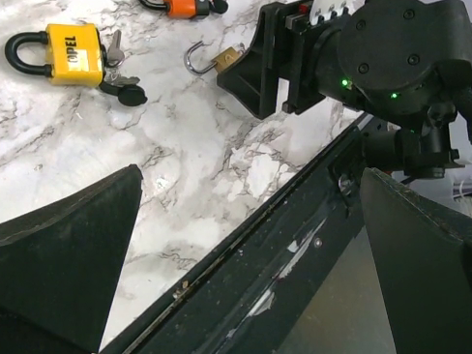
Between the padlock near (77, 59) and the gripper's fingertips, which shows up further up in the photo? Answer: the padlock near (77, 59)
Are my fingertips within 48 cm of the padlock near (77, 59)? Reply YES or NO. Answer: YES
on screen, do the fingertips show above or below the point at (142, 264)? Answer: above
